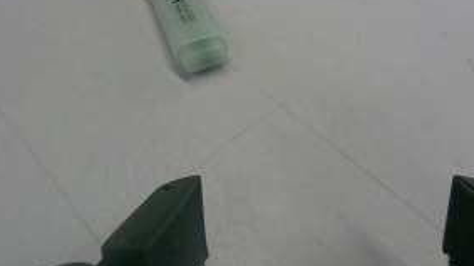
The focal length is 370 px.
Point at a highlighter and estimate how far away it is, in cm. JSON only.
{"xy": [190, 24], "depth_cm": 17.2}
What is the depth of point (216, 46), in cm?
16.7
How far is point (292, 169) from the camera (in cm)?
15.1
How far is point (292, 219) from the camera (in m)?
0.140
